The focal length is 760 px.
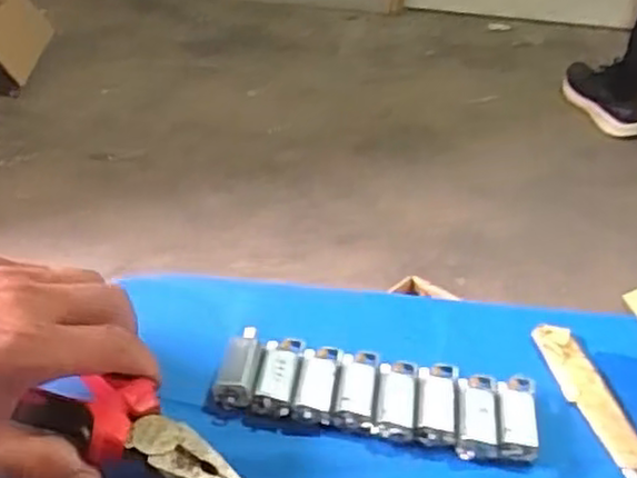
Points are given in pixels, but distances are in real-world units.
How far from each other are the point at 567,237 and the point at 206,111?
2.697ft

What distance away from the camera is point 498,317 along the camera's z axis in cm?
45.9

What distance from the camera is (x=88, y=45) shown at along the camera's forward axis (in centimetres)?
177.1

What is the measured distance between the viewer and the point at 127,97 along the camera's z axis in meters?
1.718

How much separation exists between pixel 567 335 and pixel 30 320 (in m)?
0.293

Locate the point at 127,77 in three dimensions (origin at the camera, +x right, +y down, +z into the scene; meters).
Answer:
(-0.447, -0.378, 1.750)

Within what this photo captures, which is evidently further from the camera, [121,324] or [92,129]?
[92,129]

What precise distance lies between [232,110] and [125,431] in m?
1.467

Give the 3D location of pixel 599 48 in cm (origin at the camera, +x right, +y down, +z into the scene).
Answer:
(75.7, -51.5, 209.3)

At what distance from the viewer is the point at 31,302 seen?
32.3 cm

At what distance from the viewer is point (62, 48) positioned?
1.724 metres

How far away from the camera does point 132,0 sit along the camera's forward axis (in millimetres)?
2166

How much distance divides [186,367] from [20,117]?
57.52 inches

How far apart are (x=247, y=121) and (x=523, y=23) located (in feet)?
3.168

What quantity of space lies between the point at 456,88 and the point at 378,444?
1623 mm

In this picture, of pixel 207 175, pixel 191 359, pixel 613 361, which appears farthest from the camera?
pixel 207 175

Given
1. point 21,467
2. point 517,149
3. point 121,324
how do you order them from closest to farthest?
1. point 21,467
2. point 121,324
3. point 517,149

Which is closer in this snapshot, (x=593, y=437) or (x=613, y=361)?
(x=593, y=437)

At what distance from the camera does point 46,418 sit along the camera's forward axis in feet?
1.100

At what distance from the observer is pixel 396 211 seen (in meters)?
1.564

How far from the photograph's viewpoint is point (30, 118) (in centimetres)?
167.4

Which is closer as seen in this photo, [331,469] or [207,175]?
[331,469]

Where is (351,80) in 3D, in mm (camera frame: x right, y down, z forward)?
(82, -392, 1884)
